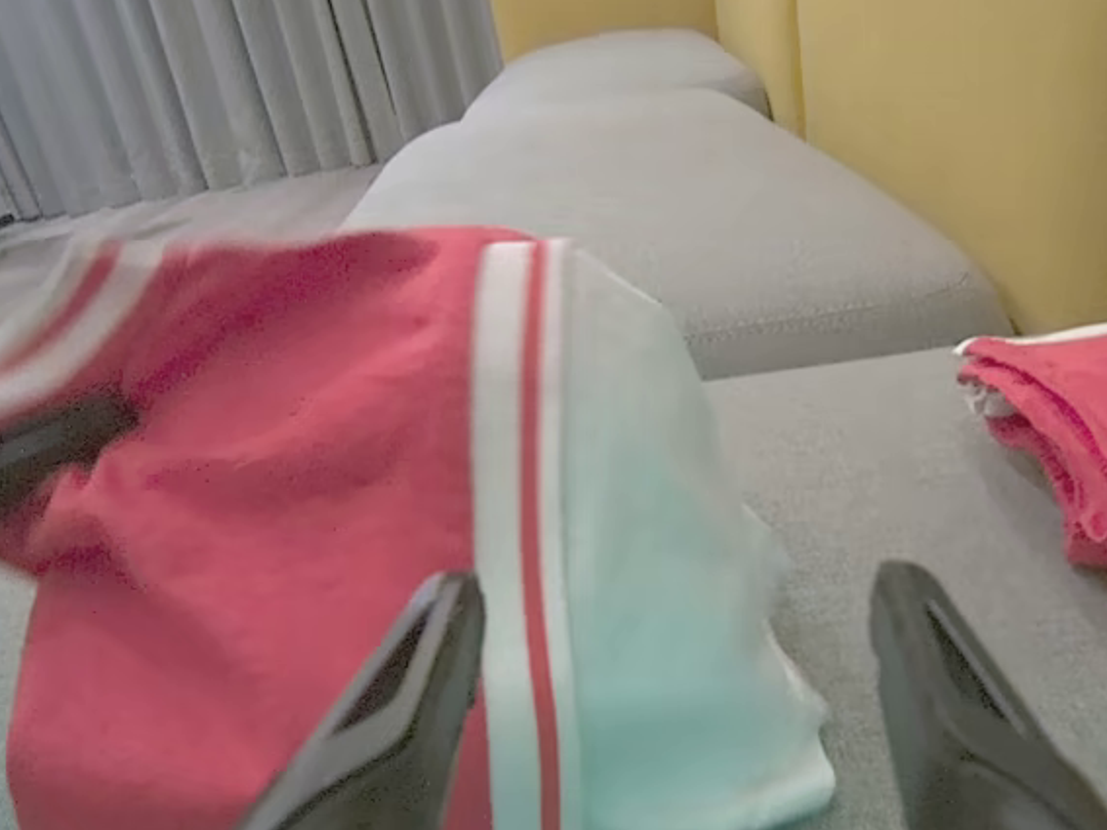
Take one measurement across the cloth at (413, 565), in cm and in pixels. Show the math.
Actual span ≈ 14.0 cm
Edges: (23, 670), (726, 481)
Span in the image = sqrt((726 - 23)^2 + (670 - 481)^2) = 728 px
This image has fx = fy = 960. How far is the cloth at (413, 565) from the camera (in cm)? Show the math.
Depth = focal length * actual span / span in the image = 960 * 14.0 / 728 = 18.5 cm
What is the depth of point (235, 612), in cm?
17.0
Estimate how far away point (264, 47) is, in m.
3.29
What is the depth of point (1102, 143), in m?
0.56
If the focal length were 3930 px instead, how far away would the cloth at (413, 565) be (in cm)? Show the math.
Depth = focal length * actual span / span in the image = 3930 * 14.0 / 728 = 75.6 cm
